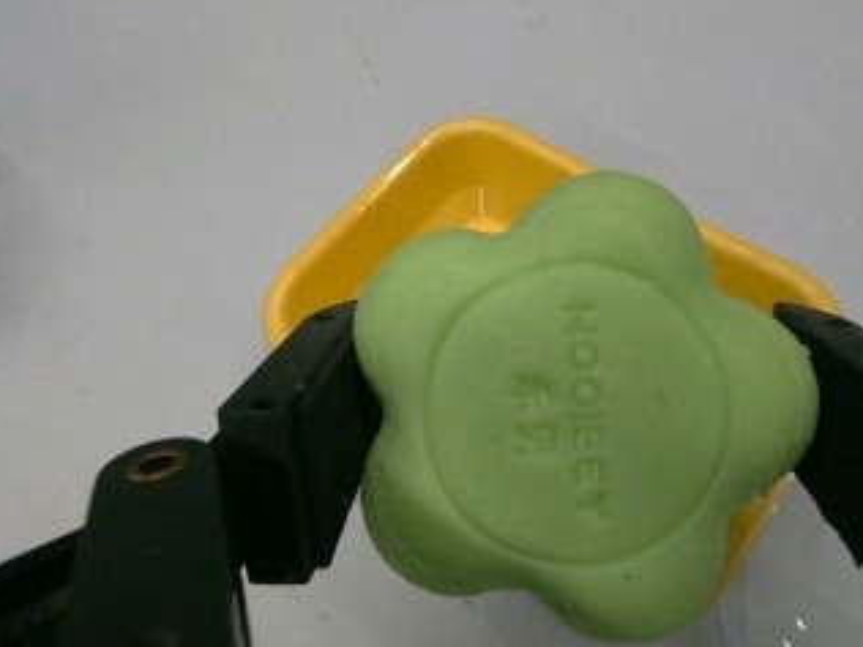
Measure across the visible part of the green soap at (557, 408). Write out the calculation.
True span: about 5.4 cm
Edges: (387, 416), (815, 396)
Span in the image = sqrt((815 - 387)^2 + (416 - 396)^2) = 428 px
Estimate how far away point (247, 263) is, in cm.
20.7
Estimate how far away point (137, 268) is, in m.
0.212
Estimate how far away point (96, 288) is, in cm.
21.0
